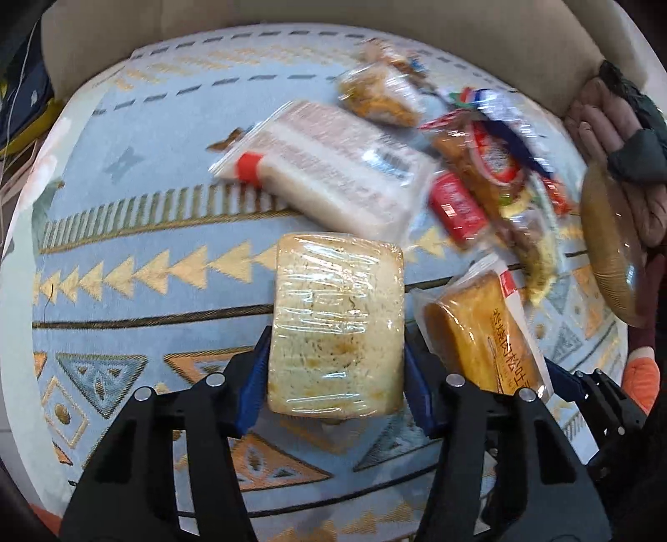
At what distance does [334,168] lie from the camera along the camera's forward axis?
0.518 feet

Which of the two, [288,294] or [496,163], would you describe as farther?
[496,163]

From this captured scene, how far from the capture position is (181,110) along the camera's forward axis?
168 mm

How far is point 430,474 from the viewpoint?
4.77 inches

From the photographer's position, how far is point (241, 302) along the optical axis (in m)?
0.134

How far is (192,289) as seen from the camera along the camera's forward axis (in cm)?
12.9

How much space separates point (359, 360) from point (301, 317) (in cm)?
2.9

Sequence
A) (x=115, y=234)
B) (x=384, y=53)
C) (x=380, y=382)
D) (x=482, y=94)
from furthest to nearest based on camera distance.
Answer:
(x=384, y=53), (x=482, y=94), (x=115, y=234), (x=380, y=382)

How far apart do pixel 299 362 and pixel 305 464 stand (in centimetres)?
7.4

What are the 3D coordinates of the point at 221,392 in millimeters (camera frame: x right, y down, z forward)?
(-35, 39, 70)

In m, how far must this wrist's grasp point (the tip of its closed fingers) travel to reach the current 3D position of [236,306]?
0.054

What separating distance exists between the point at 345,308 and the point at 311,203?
7.4 centimetres

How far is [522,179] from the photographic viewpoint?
0.596ft

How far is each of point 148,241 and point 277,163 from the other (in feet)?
0.315

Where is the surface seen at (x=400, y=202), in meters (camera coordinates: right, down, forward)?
(0.043, -0.044, 0.158)

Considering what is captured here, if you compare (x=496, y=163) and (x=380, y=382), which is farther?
(x=496, y=163)

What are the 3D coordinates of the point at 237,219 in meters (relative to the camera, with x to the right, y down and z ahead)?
(-0.058, -0.031, 0.149)

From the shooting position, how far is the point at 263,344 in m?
0.099

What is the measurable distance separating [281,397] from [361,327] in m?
0.043

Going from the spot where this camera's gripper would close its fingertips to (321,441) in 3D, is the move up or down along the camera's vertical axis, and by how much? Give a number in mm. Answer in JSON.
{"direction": "down", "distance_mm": 59}

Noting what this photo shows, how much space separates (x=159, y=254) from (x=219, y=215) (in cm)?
4.5

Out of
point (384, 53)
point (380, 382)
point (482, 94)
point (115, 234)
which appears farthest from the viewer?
point (384, 53)

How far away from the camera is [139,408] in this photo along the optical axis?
54 mm

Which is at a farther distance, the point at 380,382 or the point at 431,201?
the point at 431,201

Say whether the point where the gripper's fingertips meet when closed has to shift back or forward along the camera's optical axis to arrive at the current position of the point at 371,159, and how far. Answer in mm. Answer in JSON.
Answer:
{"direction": "forward", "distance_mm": 34}

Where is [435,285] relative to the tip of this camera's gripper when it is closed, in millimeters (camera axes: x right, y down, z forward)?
(72, -24, 39)

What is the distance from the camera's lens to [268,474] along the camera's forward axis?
10.5 centimetres
